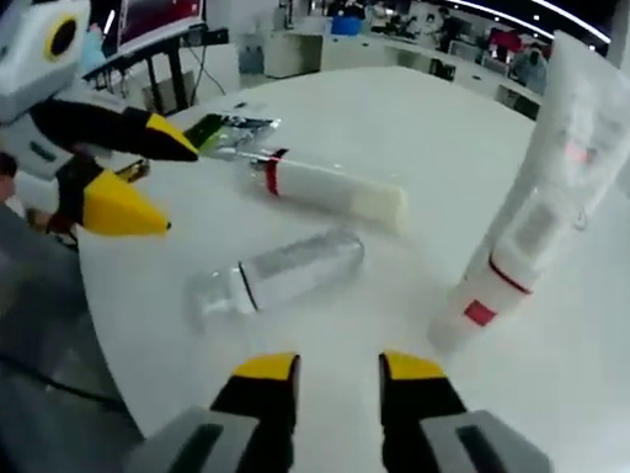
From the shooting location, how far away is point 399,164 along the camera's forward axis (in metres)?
0.297

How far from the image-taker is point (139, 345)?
14.2 cm

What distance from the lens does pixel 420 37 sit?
128.74 inches

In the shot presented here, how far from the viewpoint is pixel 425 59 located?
2453 millimetres

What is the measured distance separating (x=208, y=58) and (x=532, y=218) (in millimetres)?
2127

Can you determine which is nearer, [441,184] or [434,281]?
[434,281]

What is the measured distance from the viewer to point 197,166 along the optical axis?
0.955 feet

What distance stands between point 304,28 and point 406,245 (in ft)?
12.133

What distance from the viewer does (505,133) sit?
44.2cm

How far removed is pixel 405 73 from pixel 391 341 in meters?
0.940

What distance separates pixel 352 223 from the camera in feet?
0.739

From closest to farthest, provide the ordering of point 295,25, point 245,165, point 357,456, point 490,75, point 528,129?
1. point 357,456
2. point 245,165
3. point 528,129
4. point 490,75
5. point 295,25

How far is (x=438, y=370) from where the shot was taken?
85 mm

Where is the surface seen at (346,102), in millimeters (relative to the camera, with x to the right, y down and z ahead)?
(57, -260, 450)

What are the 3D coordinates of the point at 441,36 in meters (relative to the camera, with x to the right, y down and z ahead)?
(2.091, -3.517, 3.060)

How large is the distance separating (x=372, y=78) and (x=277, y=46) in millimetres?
3189

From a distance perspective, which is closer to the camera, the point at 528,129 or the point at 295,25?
the point at 528,129

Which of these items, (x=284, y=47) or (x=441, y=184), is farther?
(x=284, y=47)

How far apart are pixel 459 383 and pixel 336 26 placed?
3.338 metres

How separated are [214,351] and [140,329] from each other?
2.58 inches

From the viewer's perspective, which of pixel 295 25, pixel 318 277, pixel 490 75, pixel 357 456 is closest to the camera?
pixel 357 456

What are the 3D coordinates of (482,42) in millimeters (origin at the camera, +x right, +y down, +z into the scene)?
(2688, -3275, 2658)

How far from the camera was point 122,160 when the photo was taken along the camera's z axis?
322 millimetres
